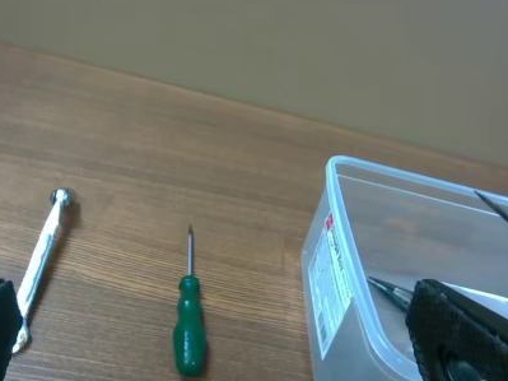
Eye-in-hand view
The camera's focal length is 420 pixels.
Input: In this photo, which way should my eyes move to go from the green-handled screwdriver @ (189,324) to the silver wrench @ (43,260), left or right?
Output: left
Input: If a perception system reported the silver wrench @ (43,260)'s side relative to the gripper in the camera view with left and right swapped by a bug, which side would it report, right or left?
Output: right
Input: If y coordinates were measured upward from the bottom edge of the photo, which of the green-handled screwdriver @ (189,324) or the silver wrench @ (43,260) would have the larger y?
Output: the silver wrench
